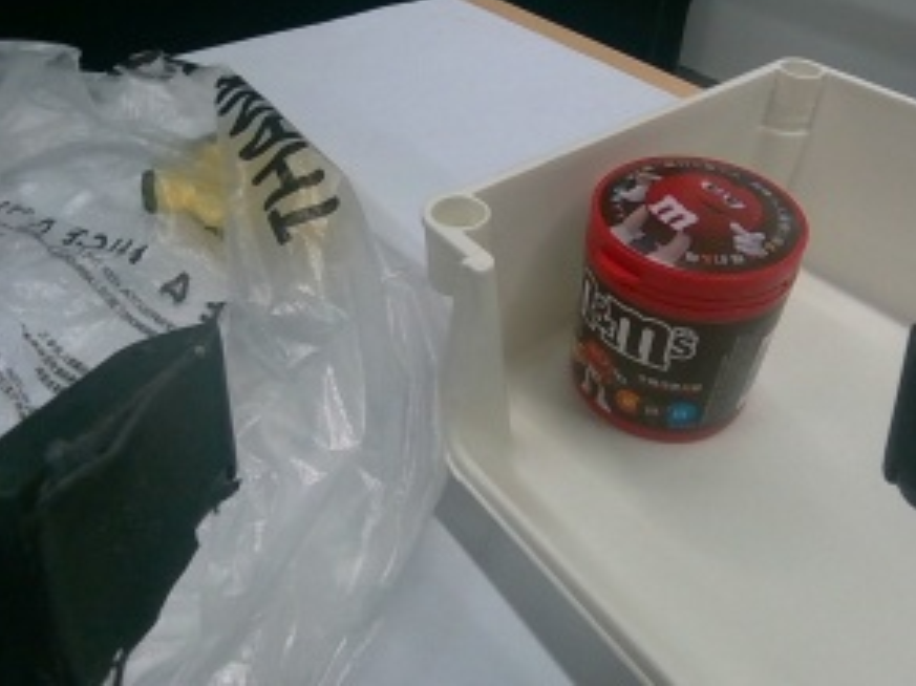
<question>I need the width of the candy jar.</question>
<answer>0.057 meters</answer>
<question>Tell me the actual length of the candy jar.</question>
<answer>0.092 meters</answer>
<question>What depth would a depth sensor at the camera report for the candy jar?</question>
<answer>0.189 meters</answer>
